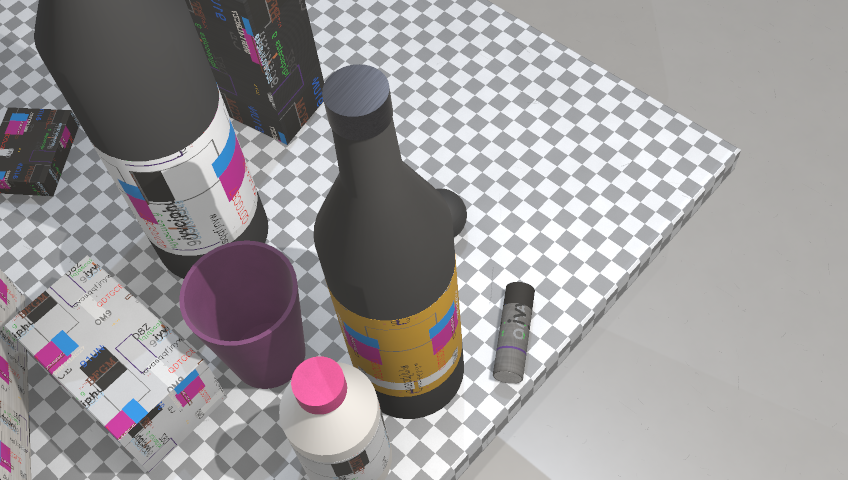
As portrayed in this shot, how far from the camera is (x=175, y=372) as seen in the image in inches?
24.65

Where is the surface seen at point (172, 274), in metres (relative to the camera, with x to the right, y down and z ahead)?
(-0.191, 0.026, 0.741)

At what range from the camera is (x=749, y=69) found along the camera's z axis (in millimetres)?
1903

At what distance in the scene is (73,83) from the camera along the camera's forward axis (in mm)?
545

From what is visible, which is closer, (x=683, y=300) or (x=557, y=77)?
(x=557, y=77)

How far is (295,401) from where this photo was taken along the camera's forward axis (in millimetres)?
560

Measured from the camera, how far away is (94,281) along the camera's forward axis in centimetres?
66.6

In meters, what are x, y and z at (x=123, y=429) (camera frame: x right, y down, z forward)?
(-0.188, 0.118, 0.608)

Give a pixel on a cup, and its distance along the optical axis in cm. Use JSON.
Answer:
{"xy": [246, 308], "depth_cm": 68.9}

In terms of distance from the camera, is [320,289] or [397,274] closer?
[397,274]

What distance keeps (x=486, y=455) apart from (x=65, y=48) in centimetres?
113.6

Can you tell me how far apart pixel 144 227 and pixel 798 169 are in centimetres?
140.3

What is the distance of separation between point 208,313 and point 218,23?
211 millimetres

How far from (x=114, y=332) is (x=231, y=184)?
12.5 cm

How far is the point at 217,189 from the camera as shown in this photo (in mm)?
655

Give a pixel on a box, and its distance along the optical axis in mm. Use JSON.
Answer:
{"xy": [118, 362], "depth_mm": 633}

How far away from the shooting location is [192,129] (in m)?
0.600

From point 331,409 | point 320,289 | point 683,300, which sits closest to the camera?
point 331,409

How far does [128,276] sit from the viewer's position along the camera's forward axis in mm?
742
